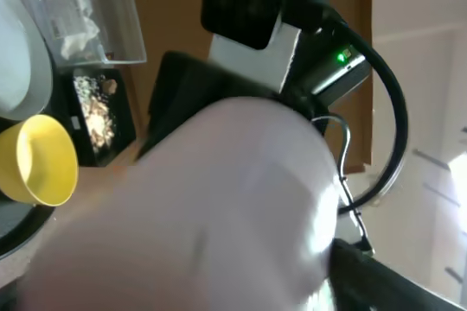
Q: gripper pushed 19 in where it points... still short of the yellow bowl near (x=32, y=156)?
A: No.
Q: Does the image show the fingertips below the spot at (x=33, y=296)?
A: No.
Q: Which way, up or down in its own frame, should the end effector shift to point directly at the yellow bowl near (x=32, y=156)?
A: Down.
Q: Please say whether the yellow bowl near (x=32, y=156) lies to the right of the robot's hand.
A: No.
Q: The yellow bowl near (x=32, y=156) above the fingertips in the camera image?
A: Yes.
